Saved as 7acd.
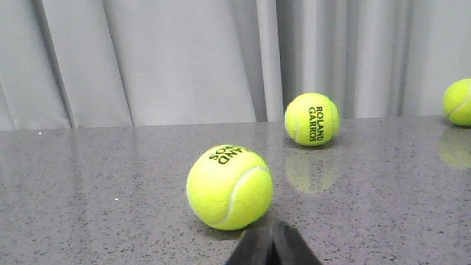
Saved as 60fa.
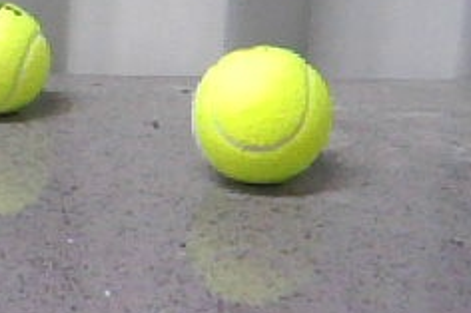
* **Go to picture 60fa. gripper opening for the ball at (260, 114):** 6.7 centimetres
